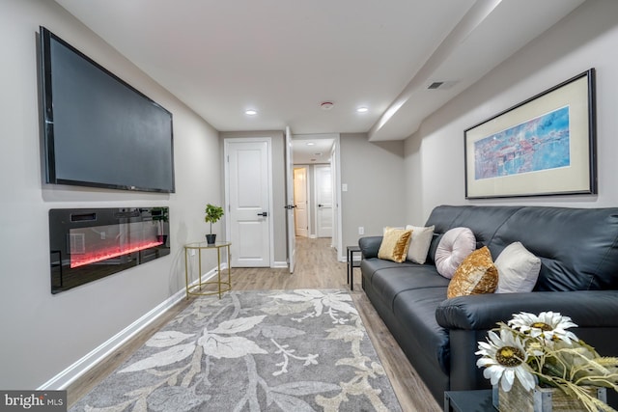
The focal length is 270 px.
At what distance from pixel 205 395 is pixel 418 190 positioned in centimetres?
366

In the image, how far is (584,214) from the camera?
1.35 metres

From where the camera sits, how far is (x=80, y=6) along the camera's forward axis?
1.59 metres

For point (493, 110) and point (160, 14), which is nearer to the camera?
point (160, 14)

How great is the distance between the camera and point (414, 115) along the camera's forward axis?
10.7ft

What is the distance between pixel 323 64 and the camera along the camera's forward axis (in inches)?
89.7

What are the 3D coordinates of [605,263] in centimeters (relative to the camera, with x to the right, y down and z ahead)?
(132, 26, 119)

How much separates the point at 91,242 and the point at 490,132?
10.1 feet

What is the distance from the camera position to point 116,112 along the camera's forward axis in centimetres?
198

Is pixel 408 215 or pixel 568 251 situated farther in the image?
pixel 408 215

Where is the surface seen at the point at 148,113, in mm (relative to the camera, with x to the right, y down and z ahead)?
(-1424, -821, 2381)

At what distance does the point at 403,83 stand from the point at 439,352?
2434 mm

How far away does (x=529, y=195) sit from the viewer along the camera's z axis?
6.07 ft

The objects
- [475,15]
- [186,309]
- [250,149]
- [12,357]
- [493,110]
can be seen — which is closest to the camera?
[12,357]

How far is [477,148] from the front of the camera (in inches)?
94.3

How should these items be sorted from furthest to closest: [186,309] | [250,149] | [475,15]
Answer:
1. [250,149]
2. [186,309]
3. [475,15]

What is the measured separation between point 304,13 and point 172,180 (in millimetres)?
1997

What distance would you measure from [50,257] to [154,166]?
1168 mm

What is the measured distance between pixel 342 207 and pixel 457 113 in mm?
2332

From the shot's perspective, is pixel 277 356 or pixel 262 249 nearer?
pixel 277 356

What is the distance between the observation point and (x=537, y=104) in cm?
174

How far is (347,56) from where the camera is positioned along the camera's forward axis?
7.12 ft

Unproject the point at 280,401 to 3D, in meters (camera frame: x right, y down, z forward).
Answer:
(-0.15, 1.00, 1.37)
